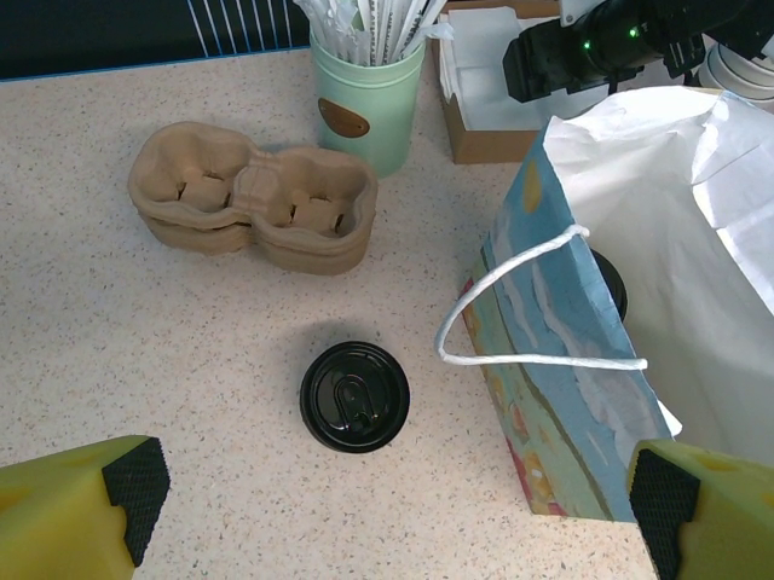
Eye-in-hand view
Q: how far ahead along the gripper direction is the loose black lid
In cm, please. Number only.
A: 24.5
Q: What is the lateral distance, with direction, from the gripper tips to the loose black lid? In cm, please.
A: left by 3.4
